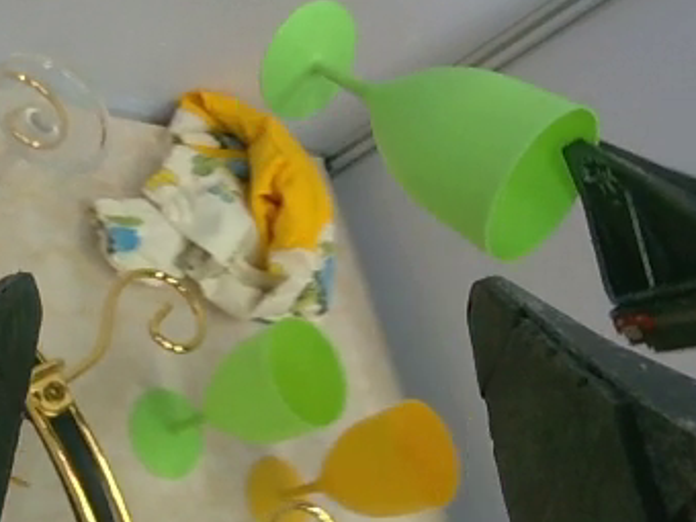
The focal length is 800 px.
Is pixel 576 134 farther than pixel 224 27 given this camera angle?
No

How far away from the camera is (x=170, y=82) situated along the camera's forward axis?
807 mm

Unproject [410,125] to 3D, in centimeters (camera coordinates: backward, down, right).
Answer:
(-39.6, -6.7, 3.0)

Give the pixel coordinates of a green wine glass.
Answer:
(465, 150)

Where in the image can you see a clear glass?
(25, 119)

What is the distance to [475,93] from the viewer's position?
0.385 metres

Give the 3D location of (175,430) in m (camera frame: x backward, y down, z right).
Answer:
(-0.674, 0.142, -0.146)

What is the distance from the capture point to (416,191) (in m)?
0.398

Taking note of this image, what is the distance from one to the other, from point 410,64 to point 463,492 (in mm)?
495

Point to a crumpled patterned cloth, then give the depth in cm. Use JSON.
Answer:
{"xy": [230, 211], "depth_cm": 74.1}

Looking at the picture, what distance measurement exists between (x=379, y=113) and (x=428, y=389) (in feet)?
2.017

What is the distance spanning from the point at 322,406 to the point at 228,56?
0.387 meters

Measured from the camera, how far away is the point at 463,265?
0.978 metres

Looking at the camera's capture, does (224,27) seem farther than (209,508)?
Yes

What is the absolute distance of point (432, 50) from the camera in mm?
926

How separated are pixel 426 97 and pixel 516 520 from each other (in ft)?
0.956

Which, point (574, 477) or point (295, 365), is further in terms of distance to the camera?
point (295, 365)

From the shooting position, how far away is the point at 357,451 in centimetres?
65.6

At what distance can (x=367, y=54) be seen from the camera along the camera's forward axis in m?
0.882

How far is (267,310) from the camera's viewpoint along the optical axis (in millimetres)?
762
